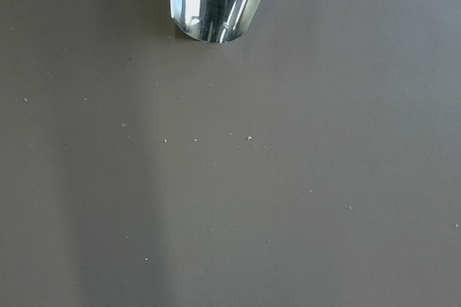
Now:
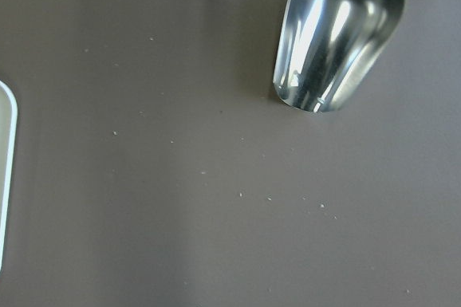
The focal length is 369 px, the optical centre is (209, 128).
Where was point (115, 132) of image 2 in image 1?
[25, 99]
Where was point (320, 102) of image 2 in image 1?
[225, 27]
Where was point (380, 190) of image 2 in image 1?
[306, 112]
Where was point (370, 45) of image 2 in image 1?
out of view
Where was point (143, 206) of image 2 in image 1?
[71, 168]
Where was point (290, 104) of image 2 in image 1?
[197, 38]
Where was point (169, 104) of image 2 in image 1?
[75, 59]
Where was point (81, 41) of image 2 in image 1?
out of view
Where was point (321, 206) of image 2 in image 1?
[249, 137]
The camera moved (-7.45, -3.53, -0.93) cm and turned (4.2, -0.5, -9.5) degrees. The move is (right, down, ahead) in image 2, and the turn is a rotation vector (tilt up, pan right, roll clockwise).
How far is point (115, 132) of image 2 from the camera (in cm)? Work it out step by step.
Same point in image 1: (25, 99)
Lens distortion: small
With the camera's turn undone = (25, 99) rotated by (-4.2, 0.5, 9.5) degrees = (35, 97)
Shift in x = 35 − 115 = -80 px
Pixels from centre = 35 − 209 = -174 px
Depth = (focal length × move right − pixels from centre × move ahead) / shift = (369 × (-7.45) − (-174) × (-0.93)) / (-80) = (-2749.05 − 161.82) / (-80) = -2910.87 / (-80) = 36.4 cm
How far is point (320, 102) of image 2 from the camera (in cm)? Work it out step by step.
Same point in image 1: (225, 27)
Lens distortion: small
With the camera's turn undone = (225, 27) rotated by (-4.2, 0.5, 9.5) degrees = (242, 60)
Shift in x = 242 − 320 = -78 px
Pixels from centre = 242 − 209 = 33 px
Depth = (focal length × move right − pixels from centre × move ahead) / shift = (369 × (-7.45) − 33 × (-0.93)) / (-78) = (-2749.05 − (-30.69)) / (-78) = -2718.36 / (-78) = 34.9 cm
